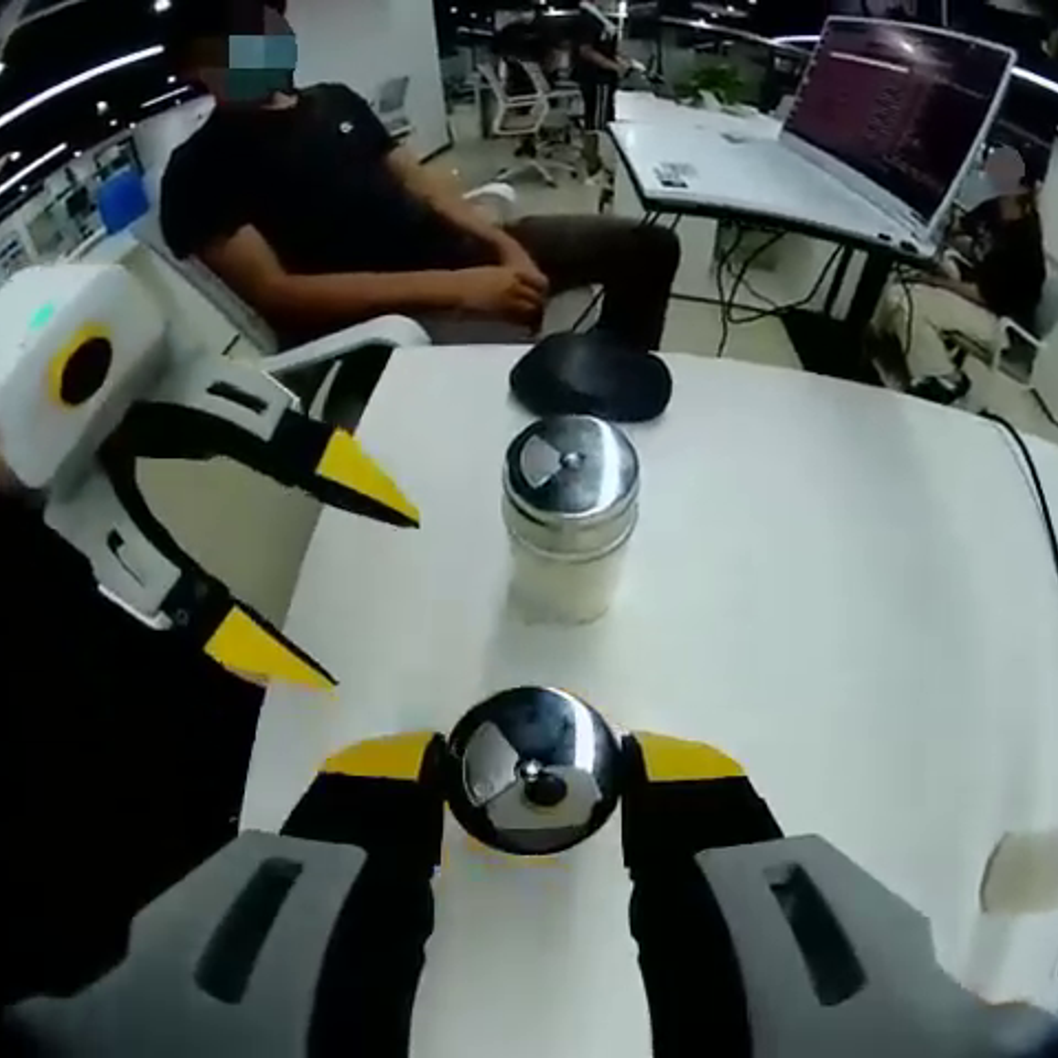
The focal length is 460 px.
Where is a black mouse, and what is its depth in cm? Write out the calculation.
Location: (589, 373)
Endpoints: (515, 368), (671, 382)
Span in the image = sqrt((671 - 515)^2 + (382 - 368)^2) = 157 px
Physical span: about 9.9 cm
Depth = focal length * physical span / span in the image = 460 * 9.9 / 157 = 29.0 cm
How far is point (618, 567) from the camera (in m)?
0.178
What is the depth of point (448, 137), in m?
3.559
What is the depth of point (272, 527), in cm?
120.9
